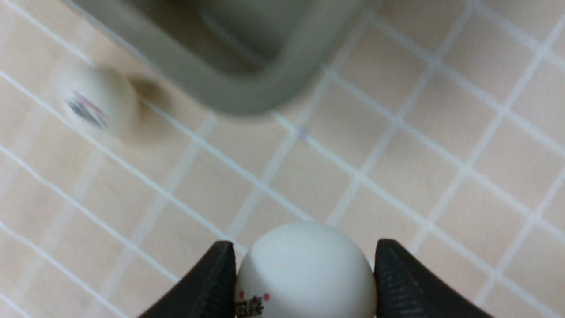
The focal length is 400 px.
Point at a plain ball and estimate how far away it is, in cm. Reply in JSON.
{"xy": [305, 275], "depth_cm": 9.6}
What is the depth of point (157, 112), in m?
0.25
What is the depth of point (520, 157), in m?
0.24
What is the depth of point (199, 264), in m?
0.10
